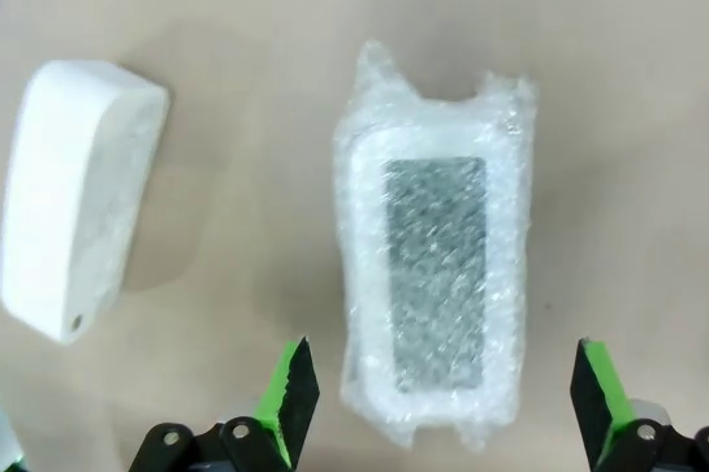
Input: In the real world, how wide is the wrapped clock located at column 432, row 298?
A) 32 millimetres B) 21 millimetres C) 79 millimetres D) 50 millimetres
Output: C) 79 millimetres
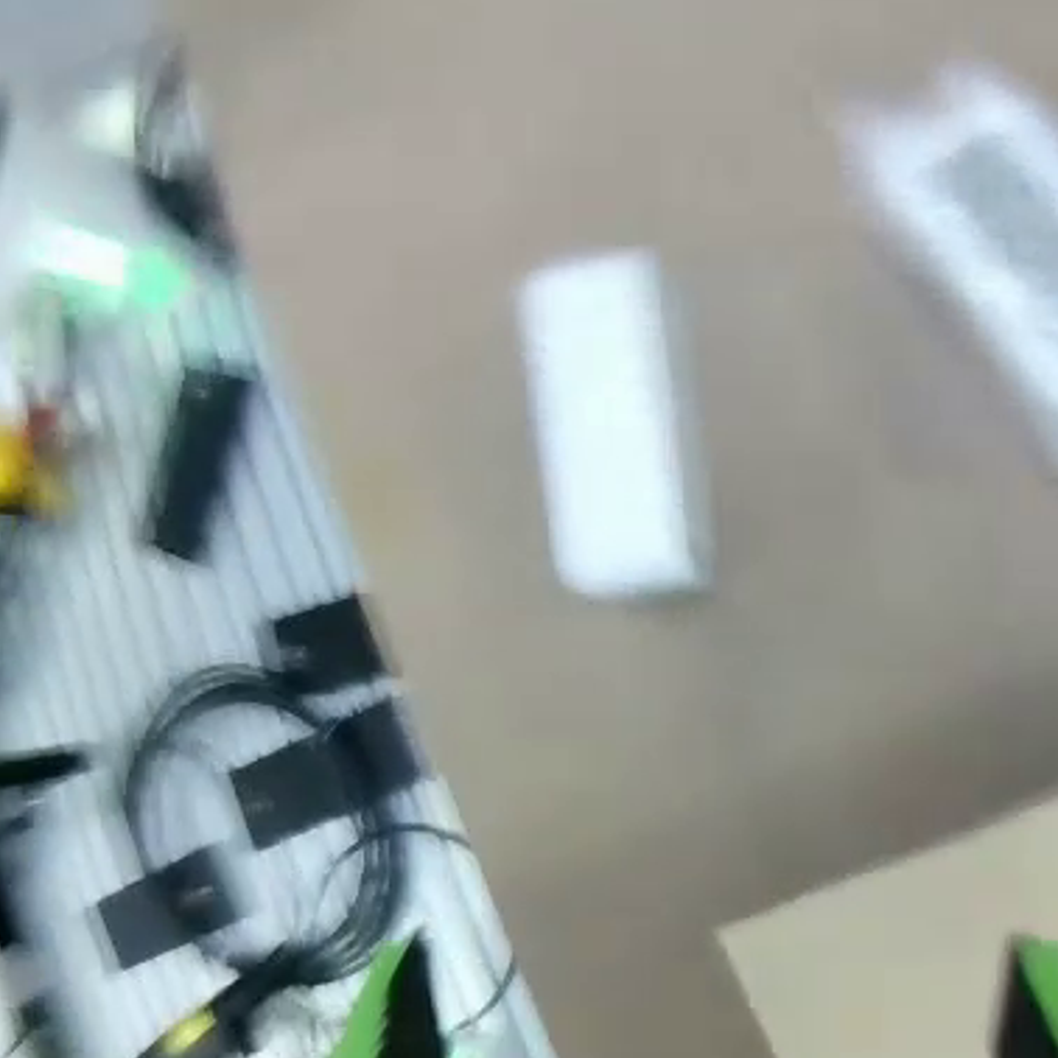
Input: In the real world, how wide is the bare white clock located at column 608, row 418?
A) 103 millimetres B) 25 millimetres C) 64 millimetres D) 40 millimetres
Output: C) 64 millimetres
